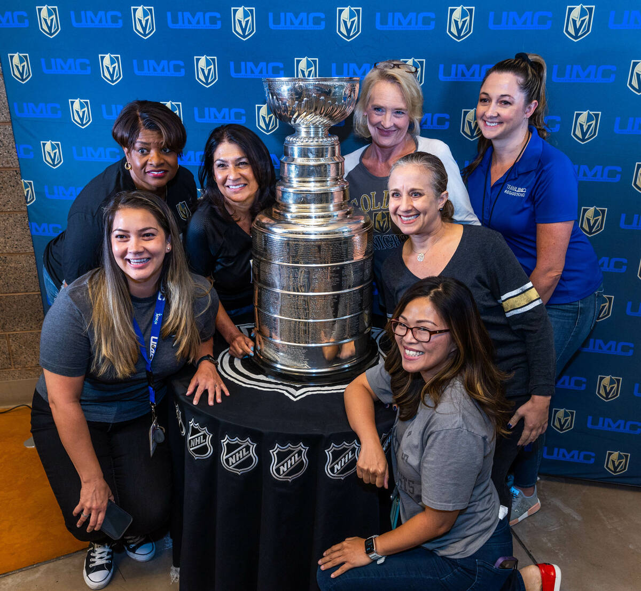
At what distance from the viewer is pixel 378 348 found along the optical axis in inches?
78.4

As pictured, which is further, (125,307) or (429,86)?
(429,86)

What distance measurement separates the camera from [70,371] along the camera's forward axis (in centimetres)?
173

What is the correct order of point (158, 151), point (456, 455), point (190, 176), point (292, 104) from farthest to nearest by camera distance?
point (190, 176), point (158, 151), point (292, 104), point (456, 455)

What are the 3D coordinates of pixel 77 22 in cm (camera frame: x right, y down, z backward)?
(-105, -119, -250)

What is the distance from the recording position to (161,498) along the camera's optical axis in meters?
2.04

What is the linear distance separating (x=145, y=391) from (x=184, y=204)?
2.51 ft

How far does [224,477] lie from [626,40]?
2.12 meters

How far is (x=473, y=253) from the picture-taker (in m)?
1.66

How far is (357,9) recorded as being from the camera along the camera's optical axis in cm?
229

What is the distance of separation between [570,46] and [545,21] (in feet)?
0.44

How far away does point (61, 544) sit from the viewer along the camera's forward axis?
229cm

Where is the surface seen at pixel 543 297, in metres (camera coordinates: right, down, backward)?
(0.79, 0.01, -2.05)

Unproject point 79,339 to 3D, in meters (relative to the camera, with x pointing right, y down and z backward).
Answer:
(-0.71, 0.13, -1.70)

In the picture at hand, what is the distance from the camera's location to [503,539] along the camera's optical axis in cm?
154

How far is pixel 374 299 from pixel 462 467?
134 centimetres

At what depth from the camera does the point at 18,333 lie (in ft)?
10.2

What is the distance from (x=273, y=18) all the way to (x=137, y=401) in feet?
5.27

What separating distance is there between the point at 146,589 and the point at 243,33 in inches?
86.7

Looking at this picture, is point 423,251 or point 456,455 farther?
point 423,251

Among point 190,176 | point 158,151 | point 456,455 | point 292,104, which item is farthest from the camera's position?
point 190,176

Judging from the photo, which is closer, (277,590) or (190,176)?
(277,590)

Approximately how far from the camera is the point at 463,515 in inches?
59.1
